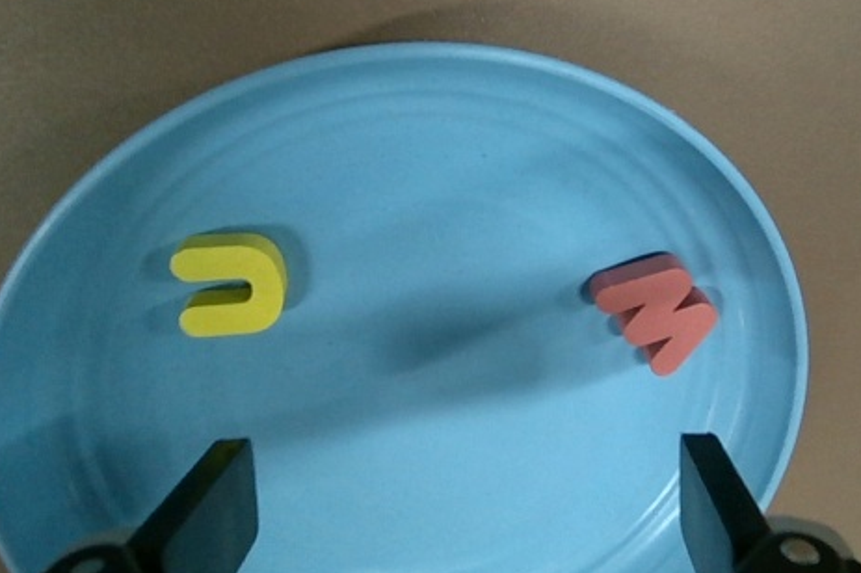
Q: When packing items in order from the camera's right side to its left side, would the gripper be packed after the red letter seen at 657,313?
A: yes
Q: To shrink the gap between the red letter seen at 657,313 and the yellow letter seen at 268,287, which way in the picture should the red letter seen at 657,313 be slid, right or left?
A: left
